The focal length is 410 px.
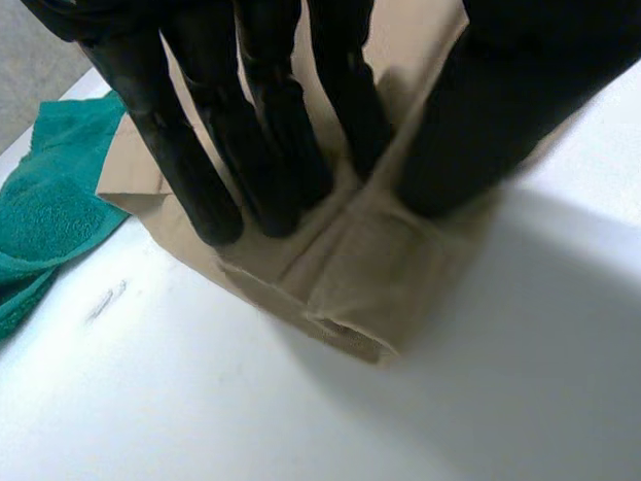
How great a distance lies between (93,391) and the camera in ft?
0.547

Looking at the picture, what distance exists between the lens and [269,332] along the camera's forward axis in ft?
0.462

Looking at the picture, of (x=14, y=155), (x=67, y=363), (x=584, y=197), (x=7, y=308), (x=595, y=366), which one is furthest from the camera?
(x=14, y=155)

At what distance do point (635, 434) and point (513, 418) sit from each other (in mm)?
24

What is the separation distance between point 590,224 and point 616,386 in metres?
0.045

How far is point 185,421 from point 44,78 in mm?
669

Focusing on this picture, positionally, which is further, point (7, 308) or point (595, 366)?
point (7, 308)

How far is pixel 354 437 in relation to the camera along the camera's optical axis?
109 millimetres

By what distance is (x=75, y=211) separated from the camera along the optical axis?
23.4 centimetres

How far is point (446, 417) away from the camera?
0.332 ft

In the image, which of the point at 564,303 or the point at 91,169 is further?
the point at 91,169

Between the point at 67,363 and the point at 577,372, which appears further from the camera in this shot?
the point at 67,363

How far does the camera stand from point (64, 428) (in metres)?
0.161

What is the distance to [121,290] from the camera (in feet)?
0.643

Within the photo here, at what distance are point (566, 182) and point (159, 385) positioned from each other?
156 millimetres

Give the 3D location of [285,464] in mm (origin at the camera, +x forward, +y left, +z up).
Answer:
(114, 10, -63)

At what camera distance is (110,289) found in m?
0.201

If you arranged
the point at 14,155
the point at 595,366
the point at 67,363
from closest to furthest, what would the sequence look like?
the point at 595,366 → the point at 67,363 → the point at 14,155

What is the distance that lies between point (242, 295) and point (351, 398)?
58 mm

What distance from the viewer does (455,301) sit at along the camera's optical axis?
11.5 cm

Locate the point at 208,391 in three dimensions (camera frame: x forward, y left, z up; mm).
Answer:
(139, 39, -52)

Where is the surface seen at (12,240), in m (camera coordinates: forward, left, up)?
(0.246, 0.188, 0.000)

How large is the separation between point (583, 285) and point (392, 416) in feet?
0.201
